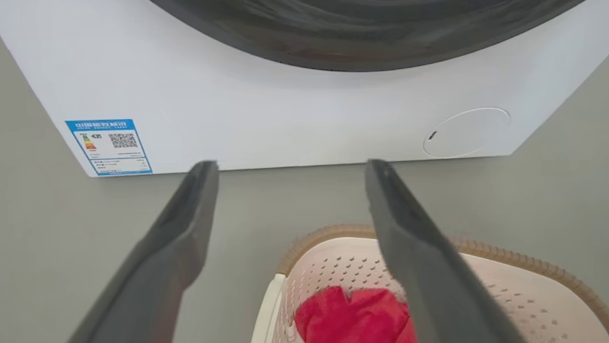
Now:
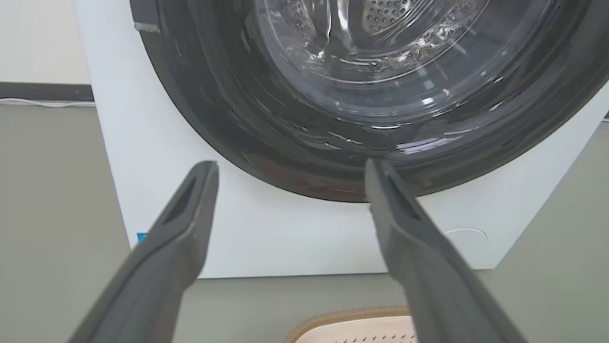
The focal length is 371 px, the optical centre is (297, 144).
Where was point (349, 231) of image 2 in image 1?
[338, 114]
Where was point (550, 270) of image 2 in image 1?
[570, 159]
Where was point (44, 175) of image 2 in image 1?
out of view
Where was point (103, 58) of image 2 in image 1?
out of view
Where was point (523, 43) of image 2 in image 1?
out of view
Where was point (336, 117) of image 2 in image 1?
out of view
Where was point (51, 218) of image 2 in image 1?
out of view
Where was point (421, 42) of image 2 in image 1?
out of view
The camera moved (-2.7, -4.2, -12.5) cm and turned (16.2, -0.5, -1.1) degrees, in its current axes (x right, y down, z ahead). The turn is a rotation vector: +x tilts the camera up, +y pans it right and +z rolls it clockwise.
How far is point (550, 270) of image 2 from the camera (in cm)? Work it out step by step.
Match in image 1: (570, 159)
Lens distortion: too large to triangulate
Estimated depth ≈ 69.2 cm
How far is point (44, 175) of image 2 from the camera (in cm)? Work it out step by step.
Match in image 1: out of view, so can't triangulate
Estimated depth ≈ 78.0 cm
